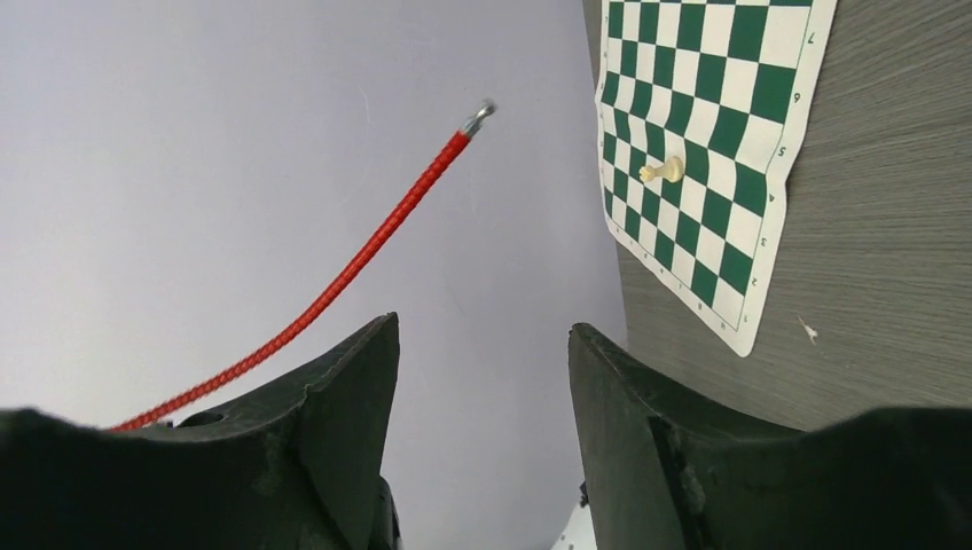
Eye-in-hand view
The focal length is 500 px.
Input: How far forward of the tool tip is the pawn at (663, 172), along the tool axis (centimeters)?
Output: 30.7 centimeters
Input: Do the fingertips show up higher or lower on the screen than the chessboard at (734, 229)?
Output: lower
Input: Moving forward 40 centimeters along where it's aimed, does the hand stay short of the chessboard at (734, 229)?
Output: no
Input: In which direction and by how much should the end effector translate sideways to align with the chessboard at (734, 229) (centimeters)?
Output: right by 21.2 centimeters
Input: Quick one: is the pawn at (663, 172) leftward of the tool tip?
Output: no
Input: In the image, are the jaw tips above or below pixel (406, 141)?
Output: below
